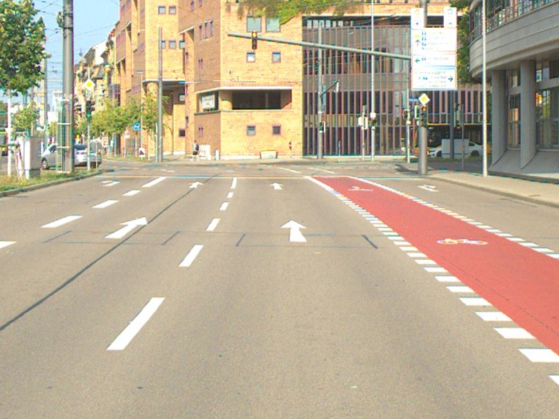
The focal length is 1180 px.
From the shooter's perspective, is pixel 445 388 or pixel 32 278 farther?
pixel 32 278

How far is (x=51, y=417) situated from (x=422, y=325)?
13.7 ft

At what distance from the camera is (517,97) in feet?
161

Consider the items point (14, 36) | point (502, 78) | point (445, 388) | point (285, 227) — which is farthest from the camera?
point (502, 78)

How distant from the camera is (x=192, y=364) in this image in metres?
8.17

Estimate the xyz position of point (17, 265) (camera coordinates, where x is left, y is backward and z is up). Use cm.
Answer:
(316, -1439, -64)

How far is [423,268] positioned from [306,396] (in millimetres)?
7726

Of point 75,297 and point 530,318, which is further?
point 75,297

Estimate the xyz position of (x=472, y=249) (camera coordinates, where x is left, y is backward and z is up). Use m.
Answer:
(-2.87, -17.44, -0.56)

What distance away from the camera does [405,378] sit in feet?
25.2

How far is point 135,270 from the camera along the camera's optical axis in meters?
14.1

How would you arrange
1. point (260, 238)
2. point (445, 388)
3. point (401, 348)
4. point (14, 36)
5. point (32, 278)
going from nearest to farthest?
point (445, 388) < point (401, 348) < point (32, 278) < point (260, 238) < point (14, 36)

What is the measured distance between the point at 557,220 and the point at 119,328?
53.9 feet

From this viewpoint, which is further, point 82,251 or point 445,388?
point 82,251

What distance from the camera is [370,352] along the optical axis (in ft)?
28.2

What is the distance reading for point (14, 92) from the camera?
37.6 metres

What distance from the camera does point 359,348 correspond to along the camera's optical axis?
882cm

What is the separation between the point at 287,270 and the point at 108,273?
7.02 ft

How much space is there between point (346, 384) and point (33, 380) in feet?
6.48

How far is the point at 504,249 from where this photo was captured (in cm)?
1740

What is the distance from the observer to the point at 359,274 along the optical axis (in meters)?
13.8

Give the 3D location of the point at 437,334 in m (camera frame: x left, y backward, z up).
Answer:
(-1.27, -9.48, -0.96)

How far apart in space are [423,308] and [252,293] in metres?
1.84
